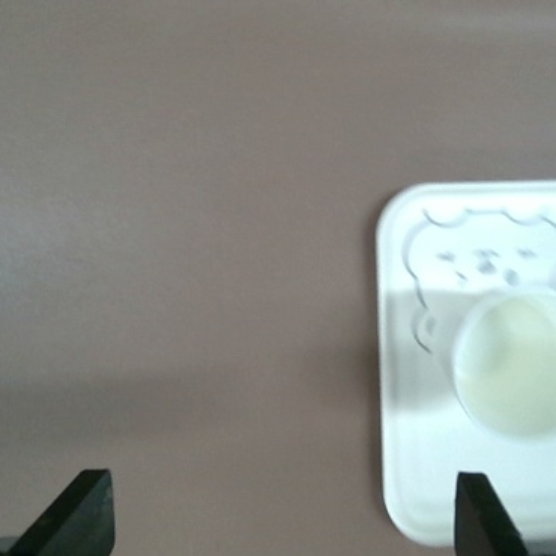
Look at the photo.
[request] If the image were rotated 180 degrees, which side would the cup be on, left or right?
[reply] left
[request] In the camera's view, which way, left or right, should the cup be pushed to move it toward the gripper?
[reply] left
